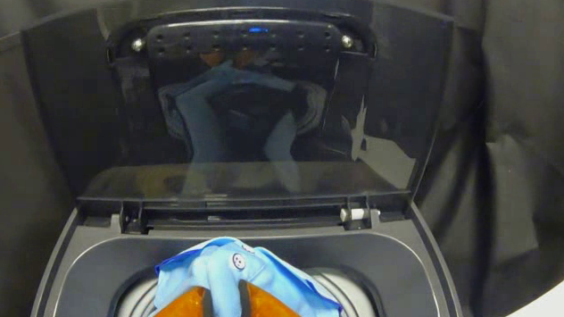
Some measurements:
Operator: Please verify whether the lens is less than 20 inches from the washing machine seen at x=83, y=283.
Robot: Yes
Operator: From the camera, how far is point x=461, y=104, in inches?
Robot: About 32.7 inches
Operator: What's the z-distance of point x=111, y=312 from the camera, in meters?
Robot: About 0.211 meters
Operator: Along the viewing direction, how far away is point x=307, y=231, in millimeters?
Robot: About 261 millimeters
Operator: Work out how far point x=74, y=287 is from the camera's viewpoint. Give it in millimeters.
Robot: About 187 millimeters
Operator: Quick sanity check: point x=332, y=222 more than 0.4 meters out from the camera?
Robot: No
